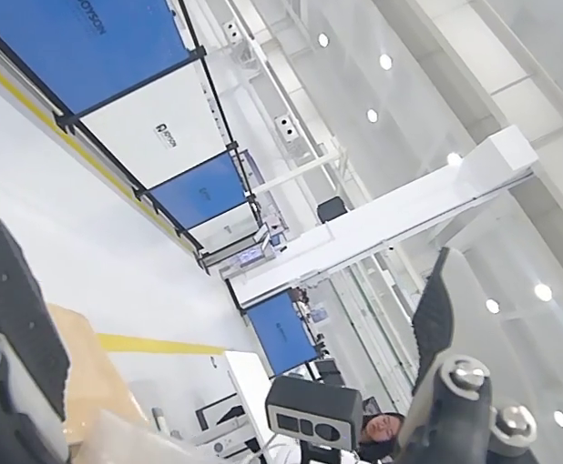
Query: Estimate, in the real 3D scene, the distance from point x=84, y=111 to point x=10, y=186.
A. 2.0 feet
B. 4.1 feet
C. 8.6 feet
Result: B
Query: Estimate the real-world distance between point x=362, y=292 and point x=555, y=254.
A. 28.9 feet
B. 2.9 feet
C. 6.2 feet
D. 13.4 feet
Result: D
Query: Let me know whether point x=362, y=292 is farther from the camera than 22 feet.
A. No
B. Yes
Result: B
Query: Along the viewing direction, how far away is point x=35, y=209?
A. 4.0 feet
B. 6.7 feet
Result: B
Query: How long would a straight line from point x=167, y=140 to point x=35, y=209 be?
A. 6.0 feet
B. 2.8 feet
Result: A
